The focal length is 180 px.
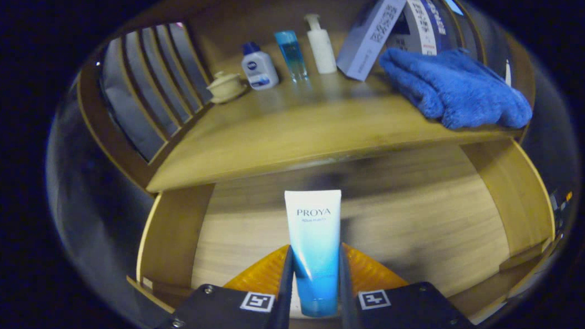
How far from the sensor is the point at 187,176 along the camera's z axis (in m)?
0.191

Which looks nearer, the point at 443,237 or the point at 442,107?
the point at 442,107

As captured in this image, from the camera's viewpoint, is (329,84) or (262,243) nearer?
(262,243)

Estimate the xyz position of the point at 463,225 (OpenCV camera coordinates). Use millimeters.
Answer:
(221, 87, 144)

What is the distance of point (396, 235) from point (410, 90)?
195 mm

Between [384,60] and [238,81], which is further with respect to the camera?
[238,81]

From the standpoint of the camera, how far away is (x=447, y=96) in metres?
0.106

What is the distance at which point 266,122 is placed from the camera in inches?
9.02

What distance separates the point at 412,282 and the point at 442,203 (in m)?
0.129

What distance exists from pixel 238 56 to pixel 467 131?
482mm

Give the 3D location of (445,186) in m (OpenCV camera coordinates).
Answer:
(0.223, 0.031, 0.196)

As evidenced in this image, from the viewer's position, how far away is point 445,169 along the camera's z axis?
21.4 centimetres

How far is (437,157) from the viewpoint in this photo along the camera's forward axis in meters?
0.237

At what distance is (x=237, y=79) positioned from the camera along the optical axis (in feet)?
1.171

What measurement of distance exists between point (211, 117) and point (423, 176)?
38.9cm

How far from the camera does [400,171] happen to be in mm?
242

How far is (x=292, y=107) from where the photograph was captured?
0.244m

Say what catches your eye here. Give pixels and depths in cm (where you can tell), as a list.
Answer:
- table [301, 133]: 18.7 cm
- towel [457, 89]
- white tube [313, 250]: 11.6 cm
- open drawer [434, 222]: 16.8 cm
